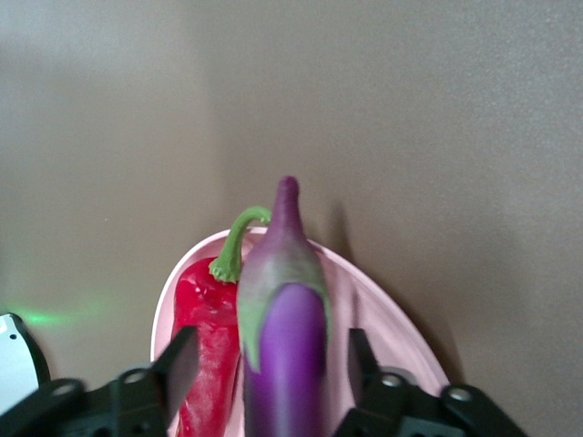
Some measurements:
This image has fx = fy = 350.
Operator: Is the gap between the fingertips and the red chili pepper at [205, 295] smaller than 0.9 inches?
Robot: no
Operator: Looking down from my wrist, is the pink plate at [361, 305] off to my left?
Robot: no
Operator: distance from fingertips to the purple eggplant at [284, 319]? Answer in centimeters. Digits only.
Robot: 5.0
